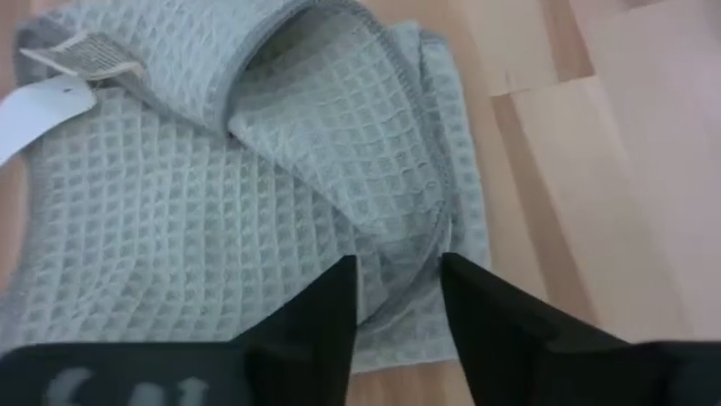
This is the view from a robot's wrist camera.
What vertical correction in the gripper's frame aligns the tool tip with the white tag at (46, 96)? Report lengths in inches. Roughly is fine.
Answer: The gripper should go 2 inches up.
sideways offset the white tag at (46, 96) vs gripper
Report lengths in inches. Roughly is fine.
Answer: 6 inches left, more or less.
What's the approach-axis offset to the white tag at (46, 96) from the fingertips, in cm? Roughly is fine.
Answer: 6 centimeters.
